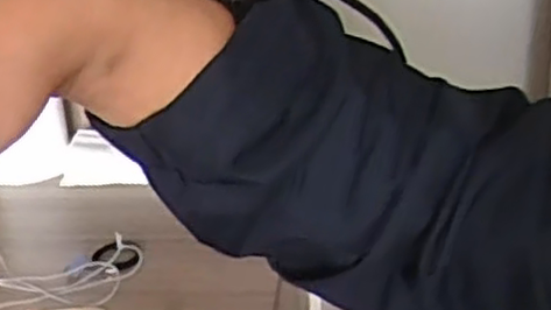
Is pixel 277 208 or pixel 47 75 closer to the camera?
pixel 47 75

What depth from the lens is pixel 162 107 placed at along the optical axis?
1.086 feet

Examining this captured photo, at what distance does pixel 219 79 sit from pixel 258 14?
0.033m

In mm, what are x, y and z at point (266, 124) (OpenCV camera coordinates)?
(-4, -13, 345)

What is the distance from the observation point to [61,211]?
734 millimetres

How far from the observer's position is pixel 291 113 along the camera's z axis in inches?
13.83

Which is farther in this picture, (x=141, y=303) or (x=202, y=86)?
(x=141, y=303)

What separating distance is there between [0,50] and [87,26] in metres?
0.038

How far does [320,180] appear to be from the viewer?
1.280ft

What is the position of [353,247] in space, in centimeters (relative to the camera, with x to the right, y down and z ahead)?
(3.9, 4.6, 41.7)

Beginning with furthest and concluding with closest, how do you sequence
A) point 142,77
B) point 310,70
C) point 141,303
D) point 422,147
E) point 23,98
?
1. point 141,303
2. point 422,147
3. point 310,70
4. point 142,77
5. point 23,98

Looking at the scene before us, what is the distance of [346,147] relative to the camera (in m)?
0.386

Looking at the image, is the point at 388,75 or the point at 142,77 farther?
the point at 388,75

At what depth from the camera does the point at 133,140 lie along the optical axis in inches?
13.45

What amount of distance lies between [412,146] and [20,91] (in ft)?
0.673

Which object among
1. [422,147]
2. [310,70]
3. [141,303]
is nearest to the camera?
[310,70]

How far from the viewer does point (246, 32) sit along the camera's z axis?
333 mm

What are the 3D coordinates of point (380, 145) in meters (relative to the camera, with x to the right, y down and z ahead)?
(0.049, -0.005, 0.394)

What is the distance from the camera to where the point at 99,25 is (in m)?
0.287

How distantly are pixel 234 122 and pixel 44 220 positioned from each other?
0.433m

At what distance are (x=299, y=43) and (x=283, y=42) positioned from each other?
0.012 metres

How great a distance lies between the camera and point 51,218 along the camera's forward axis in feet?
2.385
